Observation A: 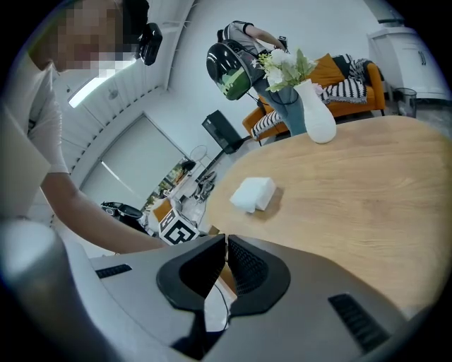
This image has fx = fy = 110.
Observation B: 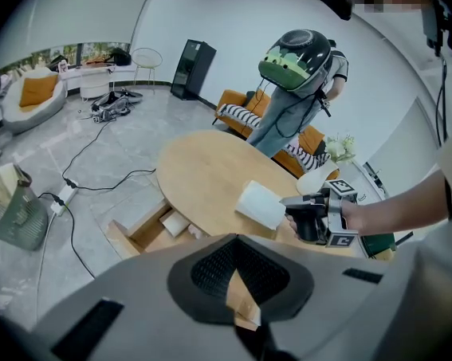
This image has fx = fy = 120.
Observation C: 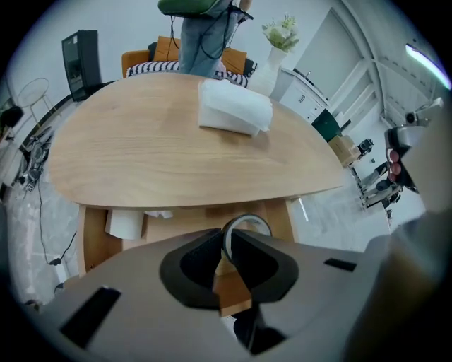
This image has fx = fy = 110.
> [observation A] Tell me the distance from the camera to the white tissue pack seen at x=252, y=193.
The distance between the lens and the white tissue pack seen at x=252, y=193 is 0.27 m.
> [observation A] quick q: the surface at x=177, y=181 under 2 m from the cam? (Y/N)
N
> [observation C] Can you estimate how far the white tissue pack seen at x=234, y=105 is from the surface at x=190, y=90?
Taking depth into account, the surface at x=190, y=90 and the white tissue pack seen at x=234, y=105 are 0.19 m apart.
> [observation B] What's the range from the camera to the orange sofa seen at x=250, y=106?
The estimated depth of the orange sofa seen at x=250, y=106 from the camera is 1.54 m.
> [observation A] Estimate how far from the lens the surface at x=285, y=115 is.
Judging by eye, the surface at x=285, y=115 is 0.69 m from the camera.
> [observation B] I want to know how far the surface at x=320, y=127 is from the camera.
The surface at x=320, y=127 sits 1.37 m from the camera.
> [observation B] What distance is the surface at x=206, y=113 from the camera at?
Looking through the camera, the surface at x=206, y=113 is about 1.81 m away.
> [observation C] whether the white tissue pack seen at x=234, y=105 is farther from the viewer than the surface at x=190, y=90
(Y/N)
N
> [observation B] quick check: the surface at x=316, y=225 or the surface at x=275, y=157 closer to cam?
Looking at the surface at x=316, y=225 and the surface at x=275, y=157, the camera sits closer to the surface at x=316, y=225.
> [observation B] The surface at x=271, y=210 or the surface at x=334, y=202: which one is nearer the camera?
Looking at the surface at x=271, y=210 and the surface at x=334, y=202, the camera sits closer to the surface at x=334, y=202.
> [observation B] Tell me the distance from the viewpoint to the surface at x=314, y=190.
The photo places the surface at x=314, y=190 at a depth of 0.45 m.
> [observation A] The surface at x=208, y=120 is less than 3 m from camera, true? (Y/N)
Y
